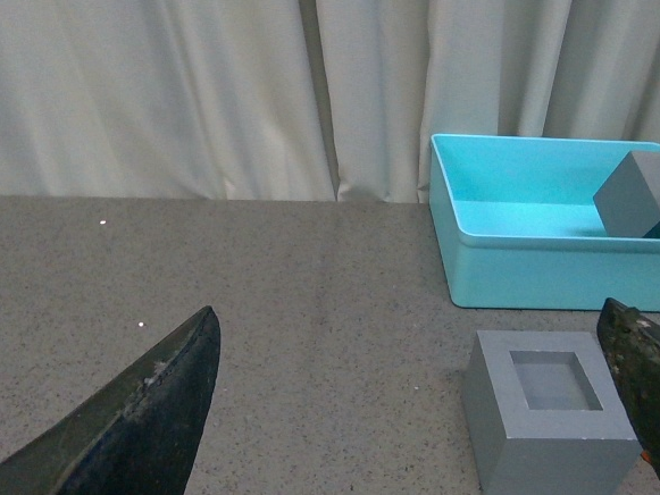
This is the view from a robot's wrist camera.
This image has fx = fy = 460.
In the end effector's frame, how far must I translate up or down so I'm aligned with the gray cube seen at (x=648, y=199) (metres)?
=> down 0.126
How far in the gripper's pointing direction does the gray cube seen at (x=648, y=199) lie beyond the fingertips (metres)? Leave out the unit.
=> 0.323
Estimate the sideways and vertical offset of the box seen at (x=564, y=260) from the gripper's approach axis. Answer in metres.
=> right 0.186; down 0.173
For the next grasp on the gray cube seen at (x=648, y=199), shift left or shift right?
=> right
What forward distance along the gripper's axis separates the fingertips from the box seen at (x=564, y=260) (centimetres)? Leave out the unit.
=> 28.5
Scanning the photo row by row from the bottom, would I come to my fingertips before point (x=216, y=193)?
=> yes
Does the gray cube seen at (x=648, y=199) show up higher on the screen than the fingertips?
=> yes
